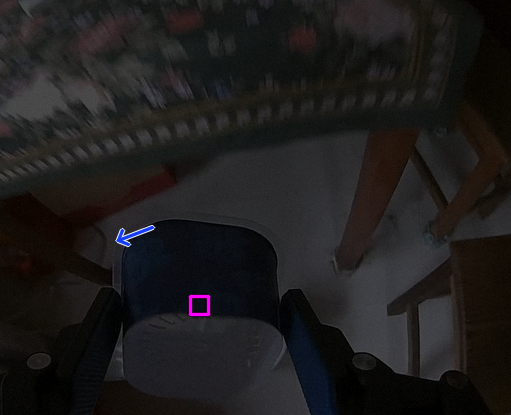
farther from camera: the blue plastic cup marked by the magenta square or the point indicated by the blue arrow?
the point indicated by the blue arrow
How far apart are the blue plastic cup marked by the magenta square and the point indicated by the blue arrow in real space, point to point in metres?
approximately 0.952 meters
